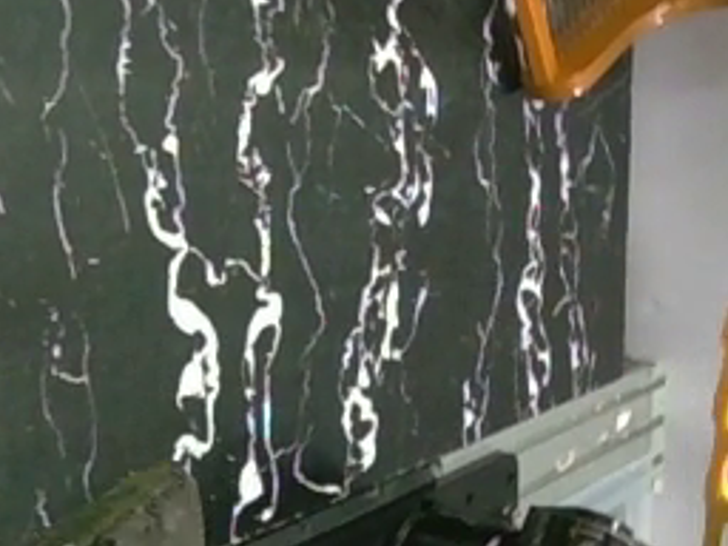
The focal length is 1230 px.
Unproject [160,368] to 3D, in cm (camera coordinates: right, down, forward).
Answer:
(-8.0, 3.9, 50.4)

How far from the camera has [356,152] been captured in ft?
1.921

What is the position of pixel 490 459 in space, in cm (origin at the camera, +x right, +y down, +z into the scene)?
(7.3, 10.6, 69.1)

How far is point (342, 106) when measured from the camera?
0.573 metres

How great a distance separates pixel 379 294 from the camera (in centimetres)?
60.9

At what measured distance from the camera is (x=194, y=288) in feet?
1.689

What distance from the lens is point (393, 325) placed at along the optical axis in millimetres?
620

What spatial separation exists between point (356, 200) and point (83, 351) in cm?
16.6

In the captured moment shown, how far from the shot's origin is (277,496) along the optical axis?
567mm

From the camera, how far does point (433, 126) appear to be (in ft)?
2.063

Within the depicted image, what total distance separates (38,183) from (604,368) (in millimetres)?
450

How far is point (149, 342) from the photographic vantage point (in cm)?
50.0

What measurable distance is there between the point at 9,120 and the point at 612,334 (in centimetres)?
46.9

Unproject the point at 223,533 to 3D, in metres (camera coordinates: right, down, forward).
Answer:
(-0.060, 0.114, 0.541)

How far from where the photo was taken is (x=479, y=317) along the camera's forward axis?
0.678m

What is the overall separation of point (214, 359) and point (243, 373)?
1.8 cm
